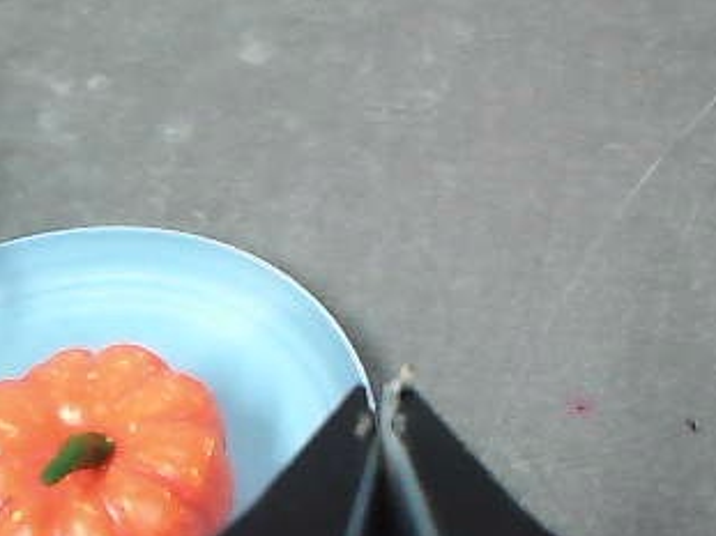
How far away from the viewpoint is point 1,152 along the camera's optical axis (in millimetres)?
449

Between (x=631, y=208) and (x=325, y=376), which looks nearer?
(x=325, y=376)

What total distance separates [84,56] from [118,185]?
0.09 metres

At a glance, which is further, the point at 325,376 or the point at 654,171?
the point at 654,171

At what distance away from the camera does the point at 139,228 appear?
0.42 meters

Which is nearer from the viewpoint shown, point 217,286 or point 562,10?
point 217,286

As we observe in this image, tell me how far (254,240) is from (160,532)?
157 millimetres

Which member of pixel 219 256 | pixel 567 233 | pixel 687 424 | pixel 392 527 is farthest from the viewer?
pixel 567 233

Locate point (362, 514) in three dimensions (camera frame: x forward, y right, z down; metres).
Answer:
(0.102, 0.000, 0.024)

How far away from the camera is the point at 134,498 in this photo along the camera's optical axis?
27.9cm

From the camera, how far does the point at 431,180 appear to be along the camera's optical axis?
17.00 inches

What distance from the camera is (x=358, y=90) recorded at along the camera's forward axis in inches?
18.52

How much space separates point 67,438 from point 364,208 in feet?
0.56

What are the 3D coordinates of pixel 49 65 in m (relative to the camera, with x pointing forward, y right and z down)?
(0.487, -0.145, -0.095)

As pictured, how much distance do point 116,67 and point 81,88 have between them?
0.80 inches

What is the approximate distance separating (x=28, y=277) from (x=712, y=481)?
0.25 metres

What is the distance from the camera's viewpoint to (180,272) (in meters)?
0.38

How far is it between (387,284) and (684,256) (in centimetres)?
11.6

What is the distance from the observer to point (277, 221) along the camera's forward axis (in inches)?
16.49

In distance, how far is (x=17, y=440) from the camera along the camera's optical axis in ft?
0.94

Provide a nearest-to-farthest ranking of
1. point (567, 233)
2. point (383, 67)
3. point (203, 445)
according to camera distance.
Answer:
point (203, 445), point (567, 233), point (383, 67)

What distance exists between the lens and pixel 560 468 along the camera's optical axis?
13.51 inches

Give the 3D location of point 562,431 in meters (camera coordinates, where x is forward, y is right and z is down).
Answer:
(0.352, 0.069, 0.055)
